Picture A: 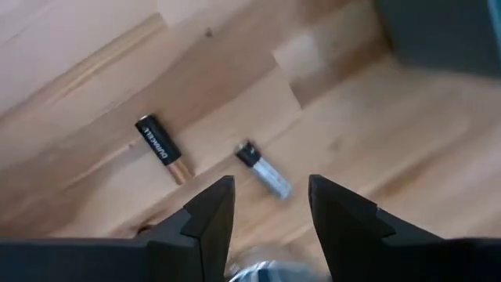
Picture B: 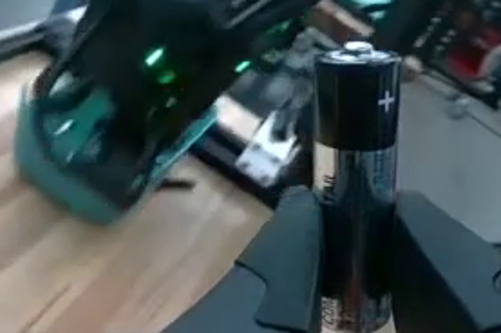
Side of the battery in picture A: left.
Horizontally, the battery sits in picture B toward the right.
